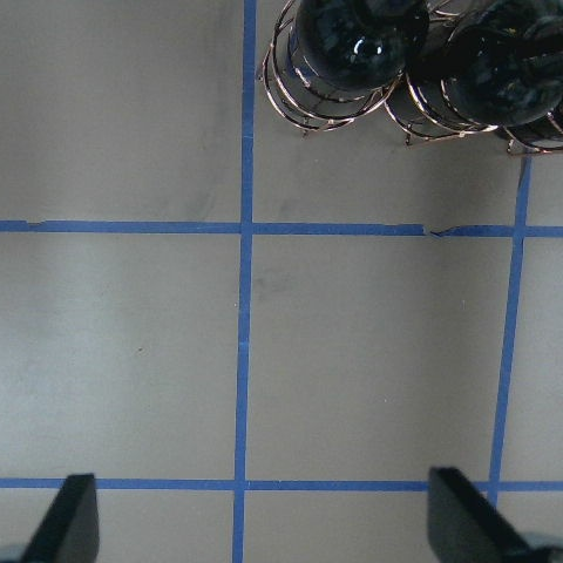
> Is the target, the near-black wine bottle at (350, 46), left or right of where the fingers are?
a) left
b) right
b) right
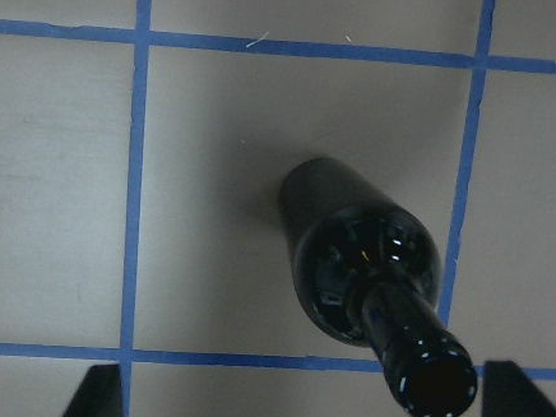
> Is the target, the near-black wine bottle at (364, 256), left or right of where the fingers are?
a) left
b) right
b) right
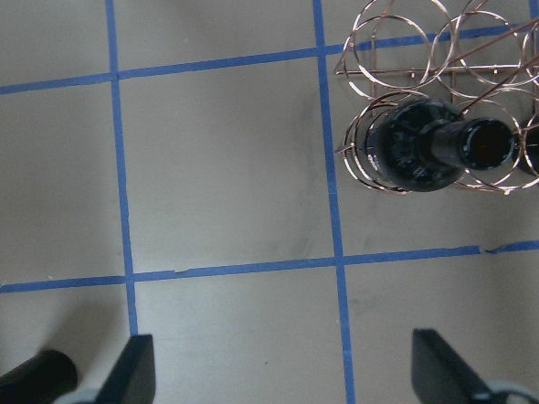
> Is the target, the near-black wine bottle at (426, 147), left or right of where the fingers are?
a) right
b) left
a) right
